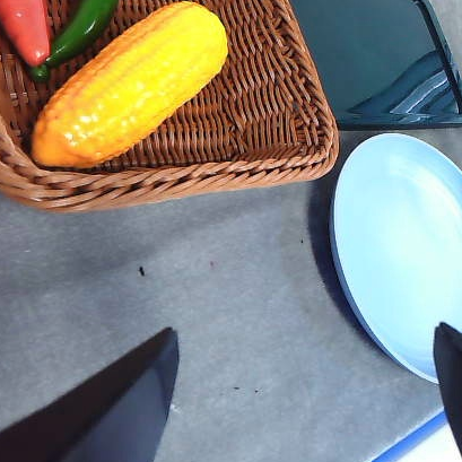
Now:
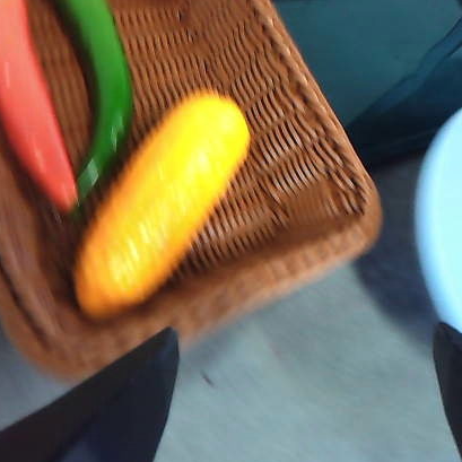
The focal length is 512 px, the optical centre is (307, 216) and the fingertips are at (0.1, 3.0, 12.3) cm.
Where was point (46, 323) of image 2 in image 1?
[10, 144]
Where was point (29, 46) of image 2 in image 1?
out of view
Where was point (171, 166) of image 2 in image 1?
[152, 46]
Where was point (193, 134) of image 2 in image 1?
[178, 29]
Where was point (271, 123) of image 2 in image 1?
[248, 54]
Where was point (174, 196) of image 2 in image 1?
[149, 74]
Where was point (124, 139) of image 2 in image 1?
[103, 27]
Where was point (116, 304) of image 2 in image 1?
[74, 155]
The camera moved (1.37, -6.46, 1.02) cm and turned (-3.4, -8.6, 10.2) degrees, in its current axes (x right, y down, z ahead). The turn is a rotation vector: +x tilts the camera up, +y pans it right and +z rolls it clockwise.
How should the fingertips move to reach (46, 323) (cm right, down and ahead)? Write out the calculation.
Same point in image 1: (10, 144)
Lens distortion: small
Without the rotation = (10, 144) rotated by (3.4, 8.6, -10.2) degrees = (93, 163)
Shift in y = 163 - 323 = -160 px
Pixels from centre = 163 - 216 = -53 px
Depth = (focal length × move down - pixels from centre × move ahead) / shift = (512 × (-6.46) - (-53) × 1.02) / (-160) = (-3307.52 - (-54.06)) / (-160) = -3253.46 / (-160) = 20.3 cm
Right of the camera = (x - centre x) × depth / focal length = (46 - 307) × 20.3 / 512 = -10.3 cm
Down from the camera = (y - centre y) × depth / focal length = (323 - 216) × 20.3 / 512 = 4.2 cm
From the fingertips = (right, down, depth) - fingertips = (-10.3, 4.2, 20.3) - (0.1, 3.0, 12.3) = (-10.4, 1.2, 8.0) cm
Between the fingers? no
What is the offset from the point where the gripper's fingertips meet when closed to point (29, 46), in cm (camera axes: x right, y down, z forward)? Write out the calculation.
Same point in image 1: out of view, so can't triangulate
Depth ≈ 27.1 cm
Right of the camera ≈ -14.6 cm
Down from the camera ≈ -8.9 cm
From the fingertips = (right, down, depth) - fingertips = (-14.6, -8.9, 27.1) - (0.1, 3.0, 12.3) = (-14.7, -11.9, 14.8) cm
Between the fingers? no
